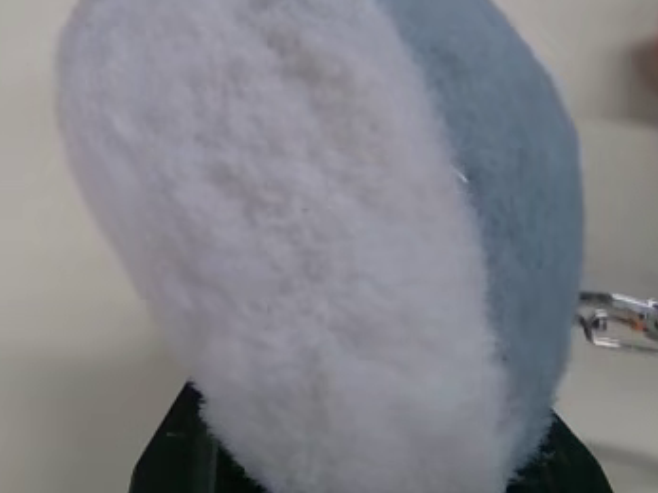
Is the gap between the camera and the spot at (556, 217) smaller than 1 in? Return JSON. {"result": false}
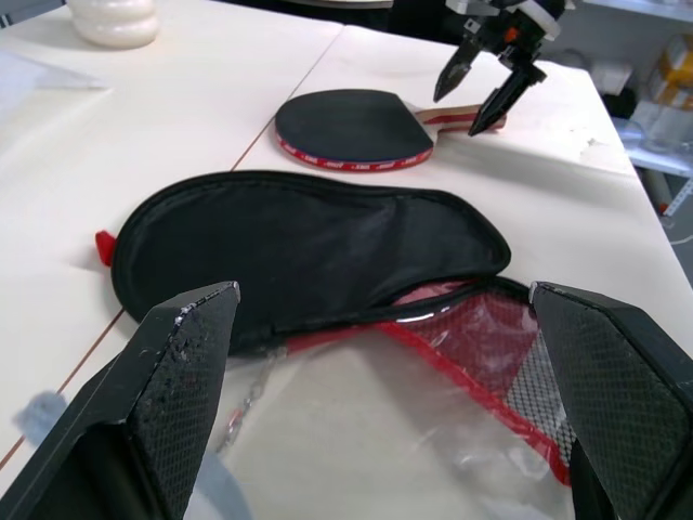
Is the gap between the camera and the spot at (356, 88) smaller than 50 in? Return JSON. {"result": true}
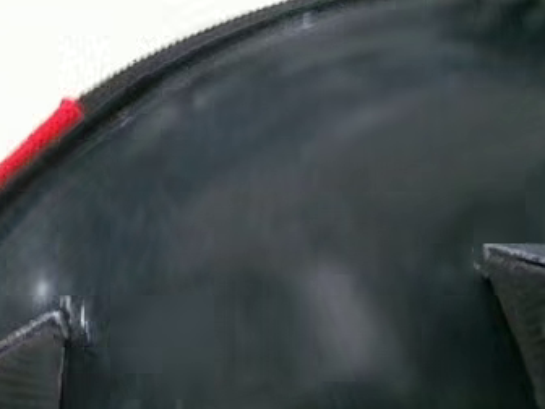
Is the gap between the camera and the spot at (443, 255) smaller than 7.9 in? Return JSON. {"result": true}
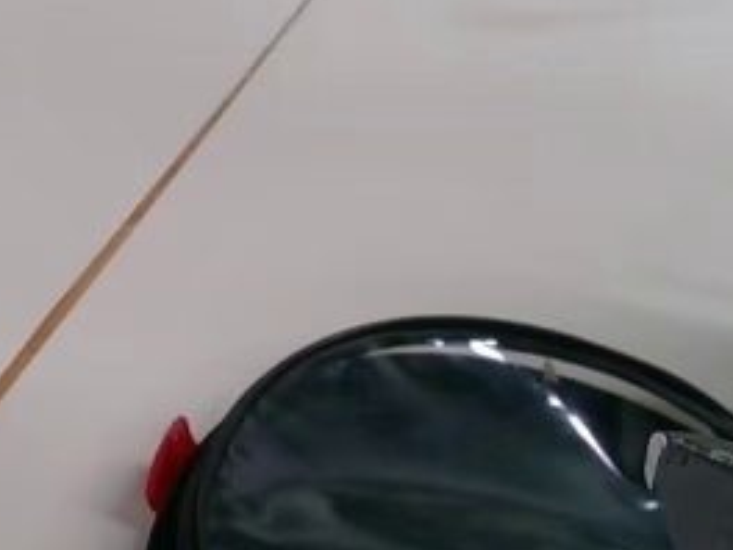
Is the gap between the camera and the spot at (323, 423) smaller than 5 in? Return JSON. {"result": false}
